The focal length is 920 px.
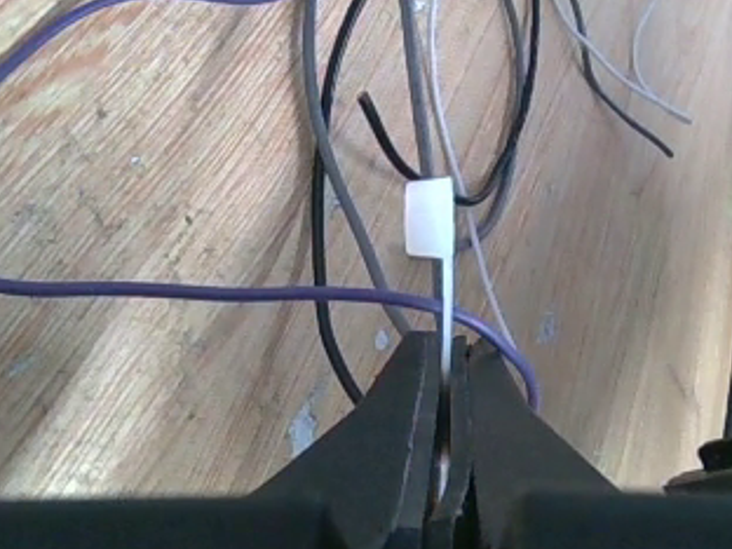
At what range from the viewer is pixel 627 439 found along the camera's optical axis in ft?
1.081

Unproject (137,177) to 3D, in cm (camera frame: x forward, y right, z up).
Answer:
(16.9, -4.1, 1.8)

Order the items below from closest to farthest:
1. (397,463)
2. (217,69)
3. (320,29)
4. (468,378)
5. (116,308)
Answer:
(397,463), (468,378), (116,308), (217,69), (320,29)

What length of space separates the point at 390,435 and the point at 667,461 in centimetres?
29.2

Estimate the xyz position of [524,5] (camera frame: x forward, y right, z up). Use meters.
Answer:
(0.296, 0.052, 0.088)

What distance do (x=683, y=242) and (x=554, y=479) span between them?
339 mm

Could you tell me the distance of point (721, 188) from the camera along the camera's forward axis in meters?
0.452

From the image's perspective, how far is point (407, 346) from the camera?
0.135 metres

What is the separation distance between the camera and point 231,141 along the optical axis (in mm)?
188

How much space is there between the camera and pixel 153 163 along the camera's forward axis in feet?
0.566

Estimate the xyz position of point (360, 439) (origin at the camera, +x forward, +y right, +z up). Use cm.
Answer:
(9.7, 0.0, -1.7)

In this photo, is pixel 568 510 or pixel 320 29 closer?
pixel 568 510

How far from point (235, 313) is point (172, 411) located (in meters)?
0.024

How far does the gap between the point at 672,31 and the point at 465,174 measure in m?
0.211

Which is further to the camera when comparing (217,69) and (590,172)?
(590,172)

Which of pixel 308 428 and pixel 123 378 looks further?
pixel 308 428

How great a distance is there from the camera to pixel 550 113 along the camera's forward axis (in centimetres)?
30.3

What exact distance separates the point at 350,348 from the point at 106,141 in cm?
7.4

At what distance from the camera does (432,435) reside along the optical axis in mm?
99

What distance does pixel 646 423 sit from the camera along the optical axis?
1.132 ft

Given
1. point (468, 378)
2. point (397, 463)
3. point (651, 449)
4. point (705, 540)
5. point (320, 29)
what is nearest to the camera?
point (705, 540)

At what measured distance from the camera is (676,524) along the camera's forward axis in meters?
0.033

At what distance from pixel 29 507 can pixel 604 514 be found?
2.2cm
